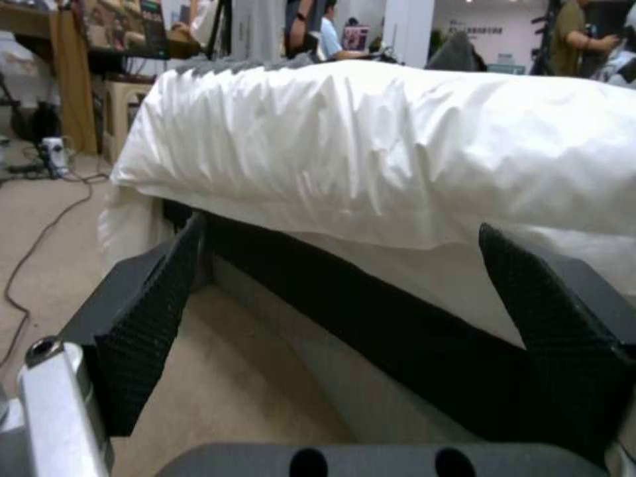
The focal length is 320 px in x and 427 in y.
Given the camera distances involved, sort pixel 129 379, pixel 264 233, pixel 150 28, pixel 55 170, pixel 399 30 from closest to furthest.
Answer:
pixel 129 379, pixel 264 233, pixel 55 170, pixel 150 28, pixel 399 30

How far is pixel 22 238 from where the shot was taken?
1234 millimetres

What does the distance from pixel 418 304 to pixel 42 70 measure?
343.8cm

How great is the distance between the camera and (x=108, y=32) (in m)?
2.00

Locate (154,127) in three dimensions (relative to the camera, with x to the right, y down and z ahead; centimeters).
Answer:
(-42.8, -22.2, 83.2)

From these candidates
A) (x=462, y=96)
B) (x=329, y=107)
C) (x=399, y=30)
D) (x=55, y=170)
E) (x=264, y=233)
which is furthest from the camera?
(x=399, y=30)

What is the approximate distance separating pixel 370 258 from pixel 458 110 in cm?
21.1

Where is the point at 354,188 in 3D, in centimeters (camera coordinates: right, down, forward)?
(4.9, -5.6, 45.8)

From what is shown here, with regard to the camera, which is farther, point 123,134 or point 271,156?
point 123,134

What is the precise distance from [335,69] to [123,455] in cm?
63.6

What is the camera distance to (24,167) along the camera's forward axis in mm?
1845

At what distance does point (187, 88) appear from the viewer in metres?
0.75

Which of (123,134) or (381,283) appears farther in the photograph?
(123,134)

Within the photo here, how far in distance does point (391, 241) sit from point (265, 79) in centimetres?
34.1

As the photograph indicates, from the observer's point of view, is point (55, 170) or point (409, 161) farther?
point (55, 170)

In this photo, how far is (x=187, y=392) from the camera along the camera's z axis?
720mm

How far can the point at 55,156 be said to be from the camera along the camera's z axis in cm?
186.6

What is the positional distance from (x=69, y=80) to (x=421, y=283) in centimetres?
275.6

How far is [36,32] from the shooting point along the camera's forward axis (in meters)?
2.39

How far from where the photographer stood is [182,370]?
30.30 inches

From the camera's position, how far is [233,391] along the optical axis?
0.73 m

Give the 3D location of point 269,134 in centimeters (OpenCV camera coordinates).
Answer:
(-9.1, -14.4, 57.9)

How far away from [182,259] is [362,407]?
1.958ft
